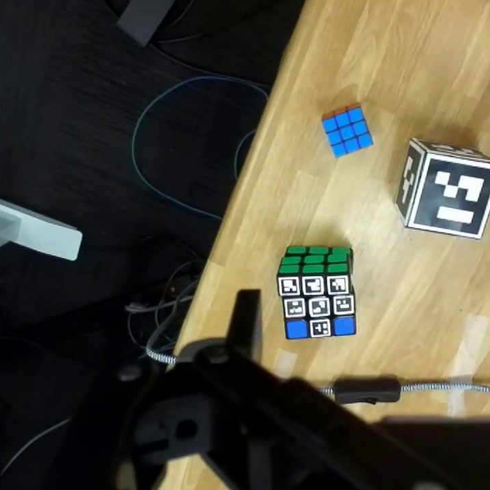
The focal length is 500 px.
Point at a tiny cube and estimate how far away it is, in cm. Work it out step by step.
Position in the image: (344, 123)
Edge pixels: (339, 109), (354, 151)
Apparent size = sqrt((354 - 339)^2 + (151 - 109)^2) = 45 px
Physical size ≈ 3.1 cm
Distance from the camera = focal length * physical size / apparent size = 500 * 3.1 / 45 = 34.4 cm
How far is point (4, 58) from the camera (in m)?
1.078
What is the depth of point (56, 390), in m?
1.327
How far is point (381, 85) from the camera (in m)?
0.372
